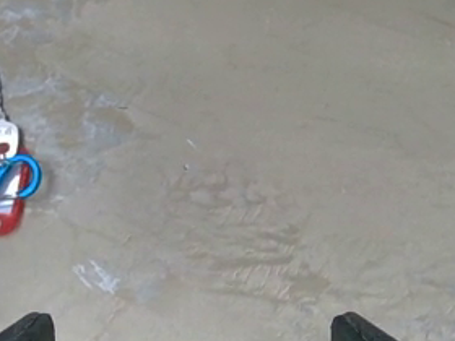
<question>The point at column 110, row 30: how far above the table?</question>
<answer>0 centimeters</answer>
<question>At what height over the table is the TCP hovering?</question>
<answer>17 centimeters</answer>
